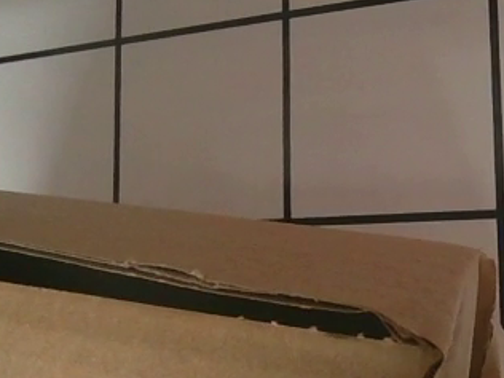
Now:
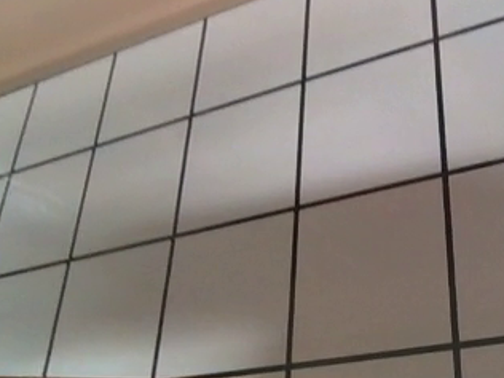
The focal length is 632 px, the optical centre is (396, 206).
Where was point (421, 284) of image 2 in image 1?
[254, 150]
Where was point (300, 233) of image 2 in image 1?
[123, 74]
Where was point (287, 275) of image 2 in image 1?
[110, 124]
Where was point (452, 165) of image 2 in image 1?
[294, 4]
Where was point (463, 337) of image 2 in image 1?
[295, 214]
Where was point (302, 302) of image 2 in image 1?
[127, 158]
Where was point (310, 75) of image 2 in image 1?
out of view
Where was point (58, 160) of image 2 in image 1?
out of view
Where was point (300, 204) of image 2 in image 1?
[122, 37]
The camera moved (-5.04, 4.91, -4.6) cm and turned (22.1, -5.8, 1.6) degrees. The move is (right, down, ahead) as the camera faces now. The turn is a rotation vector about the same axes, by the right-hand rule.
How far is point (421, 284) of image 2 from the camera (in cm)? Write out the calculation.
Match in image 1: (254, 150)
Lens distortion: small
With the camera's turn undone = (254, 150) rotated by (-22.1, 5.8, -1.6) degrees = (318, 402)
Shift in y = 402 − 284 = 118 px
Pixels from centre = 402 − 206 = 196 px
Depth = (focal length × move down − pixels from centre × move ahead) ÷ shift = (632 × 4.91 − 196 × (-4.6)) ÷ 118 = (3103.12 − (-901.6)) ÷ 118 = 4004.72 ÷ 118 = 33.9 cm
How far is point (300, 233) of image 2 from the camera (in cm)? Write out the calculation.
Match in image 1: (123, 74)
Lens distortion: small
With the camera's turn undone = (123, 74) rotated by (-22.1, 5.8, -1.6) degrees = (197, 328)
Shift in x = 197 − 300 = -103 px
Pixels from centre = 197 − 396 = -199 px
Depth = (focal length × move right − pixels from centre × move ahead) ÷ shift = (632 × (-5.04) − (-199) × (-4.6)) ÷ (-103) = (-3185.28 − 915.4) ÷ (-103) = -4100.68 ÷ (-103) = 39.8 cm
